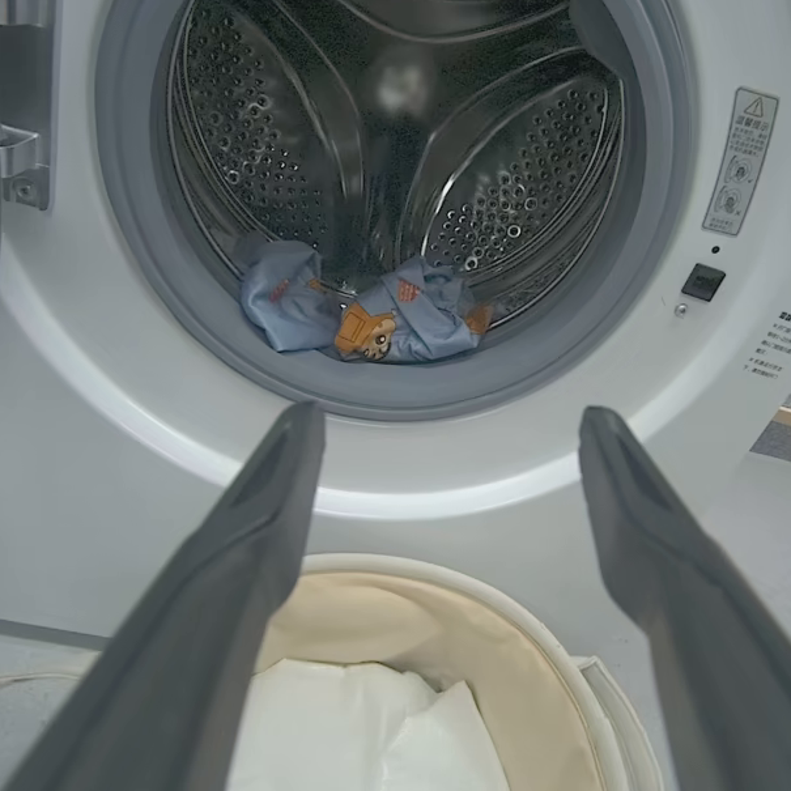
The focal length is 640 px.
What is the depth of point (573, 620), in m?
0.55
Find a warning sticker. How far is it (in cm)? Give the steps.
Position in the image: (744, 161)
Edges: (723, 234), (759, 93)
Span in the image = √((759 - 723)² + (234 - 93)²) = 146 px
True span ≈ 8.2 cm
Depth = focal length · true span / span in the image = 640 · 8.2 / 146 = 35.9 cm
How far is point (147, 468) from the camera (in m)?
0.43
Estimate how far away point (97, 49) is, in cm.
31.5
